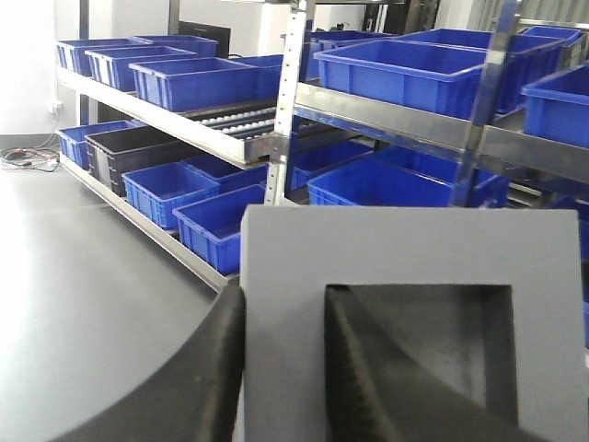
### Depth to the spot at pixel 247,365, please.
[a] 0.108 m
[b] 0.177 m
a

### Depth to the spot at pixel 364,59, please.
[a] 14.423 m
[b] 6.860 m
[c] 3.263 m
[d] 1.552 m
d

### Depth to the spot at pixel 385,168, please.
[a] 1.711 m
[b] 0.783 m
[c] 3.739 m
a

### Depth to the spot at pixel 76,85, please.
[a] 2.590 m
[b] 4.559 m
a

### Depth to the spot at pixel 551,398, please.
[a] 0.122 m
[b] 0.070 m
a

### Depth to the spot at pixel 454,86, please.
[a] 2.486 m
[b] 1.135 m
b

